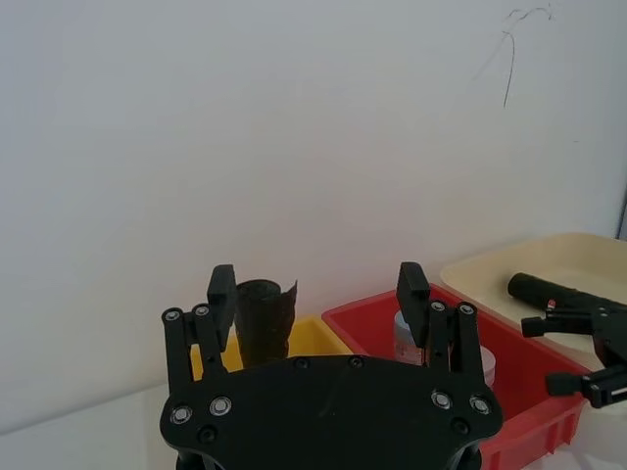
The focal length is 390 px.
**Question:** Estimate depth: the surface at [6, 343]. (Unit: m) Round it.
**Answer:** Its depth is about 0.41 m.

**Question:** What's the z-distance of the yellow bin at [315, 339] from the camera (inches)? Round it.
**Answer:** I'd estimate 19 in.

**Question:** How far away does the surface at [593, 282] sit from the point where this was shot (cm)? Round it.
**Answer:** The depth is 65 cm.

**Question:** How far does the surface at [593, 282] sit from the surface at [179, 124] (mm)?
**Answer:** 696 mm or so.

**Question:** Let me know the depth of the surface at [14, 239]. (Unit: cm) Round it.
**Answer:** 39 cm or so.

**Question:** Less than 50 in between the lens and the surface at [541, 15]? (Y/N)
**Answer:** Y.

